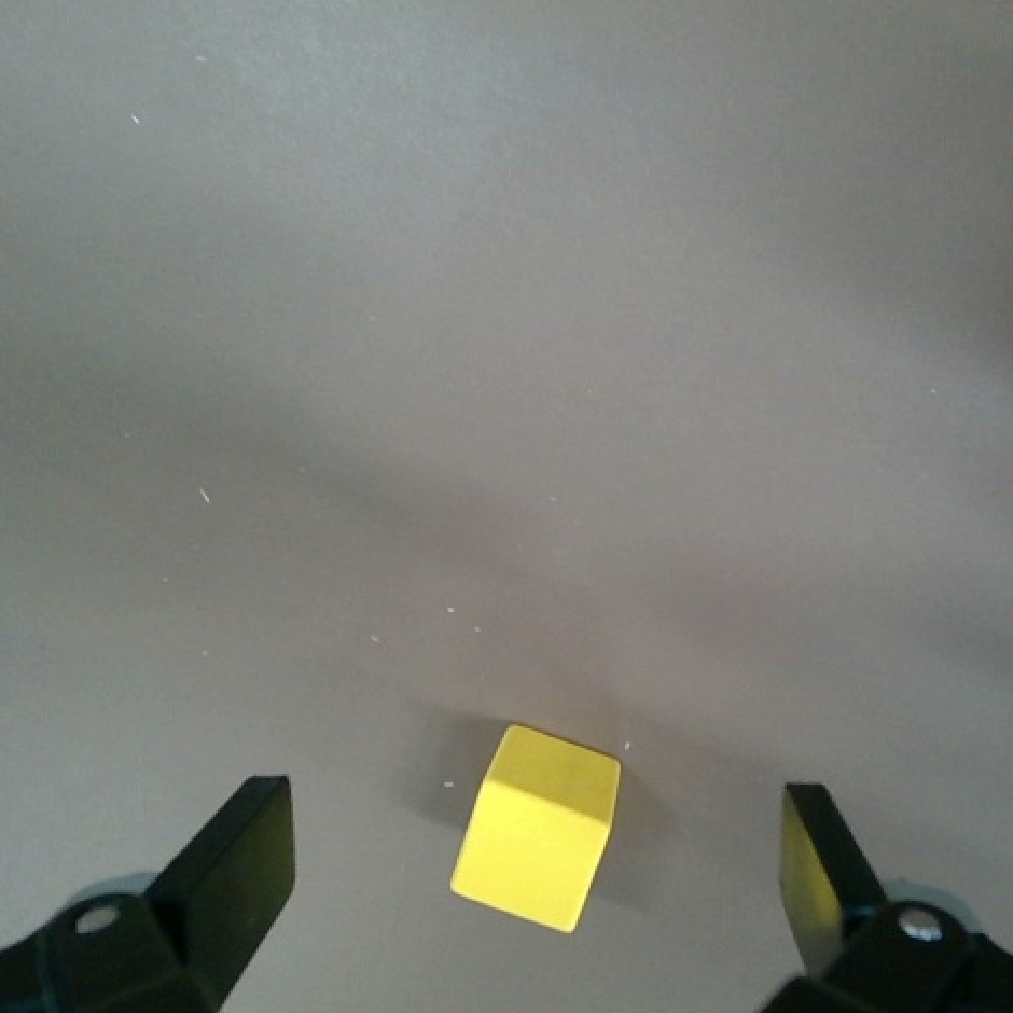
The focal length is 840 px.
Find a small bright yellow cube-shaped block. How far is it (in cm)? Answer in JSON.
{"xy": [539, 828], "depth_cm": 29.8}
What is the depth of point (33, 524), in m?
0.347
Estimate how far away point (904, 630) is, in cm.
32.2
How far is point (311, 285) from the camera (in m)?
0.316
